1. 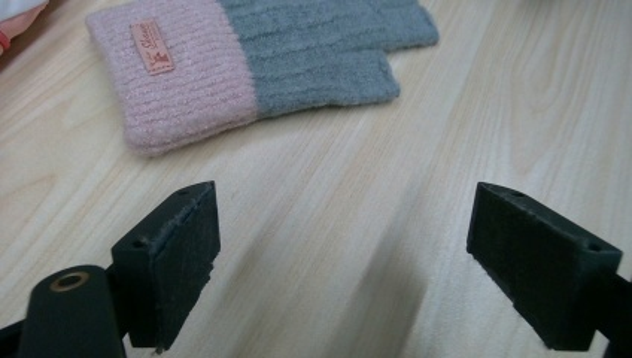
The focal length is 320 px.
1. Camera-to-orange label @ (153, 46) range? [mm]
135 mm.
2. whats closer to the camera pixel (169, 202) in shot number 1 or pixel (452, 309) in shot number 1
Pixel (169, 202) in shot number 1.
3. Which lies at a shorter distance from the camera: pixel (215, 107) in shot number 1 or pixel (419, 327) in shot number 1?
Pixel (419, 327) in shot number 1.
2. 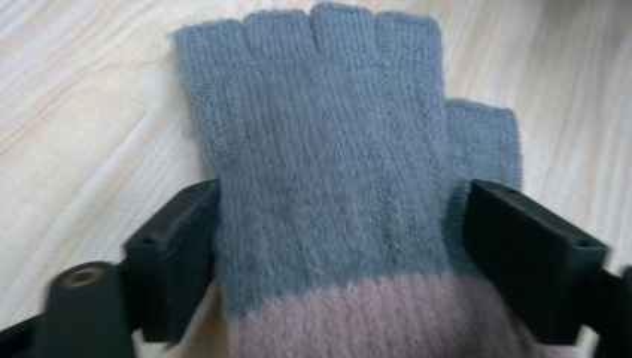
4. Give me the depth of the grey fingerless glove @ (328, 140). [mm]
89 mm.
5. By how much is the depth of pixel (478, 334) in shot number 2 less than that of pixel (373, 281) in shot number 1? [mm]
42 mm.
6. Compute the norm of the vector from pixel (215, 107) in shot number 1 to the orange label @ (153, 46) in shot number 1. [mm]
38 mm.
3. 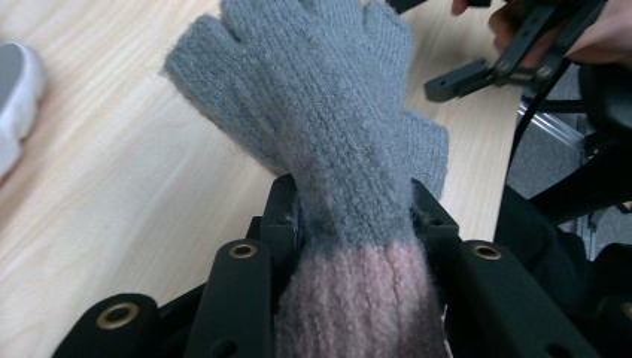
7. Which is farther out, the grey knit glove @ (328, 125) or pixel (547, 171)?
Pixel (547, 171).
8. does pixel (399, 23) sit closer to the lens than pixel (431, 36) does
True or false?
True.
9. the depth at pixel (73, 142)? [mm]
190 mm.
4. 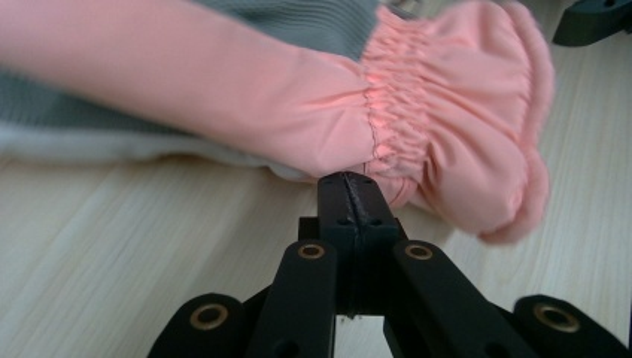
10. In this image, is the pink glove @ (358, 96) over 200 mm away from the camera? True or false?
False.
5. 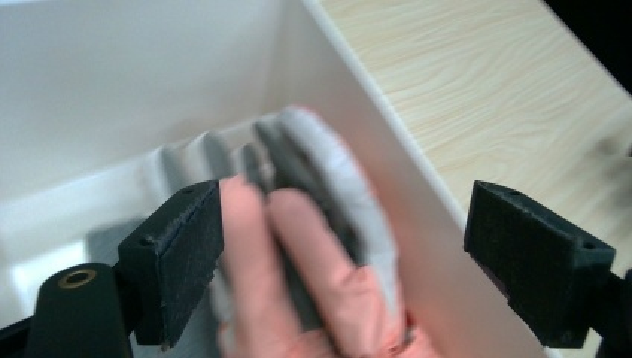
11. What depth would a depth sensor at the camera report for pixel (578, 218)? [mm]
366 mm.
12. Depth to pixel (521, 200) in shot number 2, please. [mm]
78 mm.
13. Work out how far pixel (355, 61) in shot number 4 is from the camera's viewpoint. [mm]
101 mm.
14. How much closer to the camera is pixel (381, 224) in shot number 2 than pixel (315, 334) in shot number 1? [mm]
27 mm.
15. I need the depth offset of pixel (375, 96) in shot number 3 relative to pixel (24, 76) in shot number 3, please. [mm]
-74 mm.
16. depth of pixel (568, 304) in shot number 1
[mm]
63 mm.
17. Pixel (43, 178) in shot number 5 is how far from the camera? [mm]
225 mm.
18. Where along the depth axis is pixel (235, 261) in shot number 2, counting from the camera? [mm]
78 mm.
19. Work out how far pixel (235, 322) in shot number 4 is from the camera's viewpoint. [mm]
55 mm.
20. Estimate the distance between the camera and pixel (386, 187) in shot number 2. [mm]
86 mm.
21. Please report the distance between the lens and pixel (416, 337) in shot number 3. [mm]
68 mm.
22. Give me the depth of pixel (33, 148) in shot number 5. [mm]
202 mm.
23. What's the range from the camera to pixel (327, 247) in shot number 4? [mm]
73 mm.
